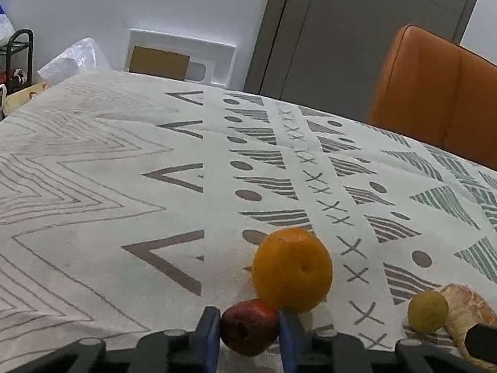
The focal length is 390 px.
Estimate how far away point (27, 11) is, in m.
1.32
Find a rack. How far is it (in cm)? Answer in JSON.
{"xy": [30, 56], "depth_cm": 141.6}
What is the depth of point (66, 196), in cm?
21.9
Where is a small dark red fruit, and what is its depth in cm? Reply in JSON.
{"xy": [249, 334], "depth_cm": 14.0}
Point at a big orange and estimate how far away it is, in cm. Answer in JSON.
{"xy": [292, 270], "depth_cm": 18.0}
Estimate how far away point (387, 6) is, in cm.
139.4
